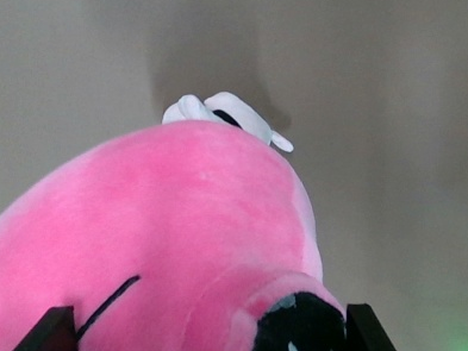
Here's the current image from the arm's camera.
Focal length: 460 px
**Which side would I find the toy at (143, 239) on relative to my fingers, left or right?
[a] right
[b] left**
b

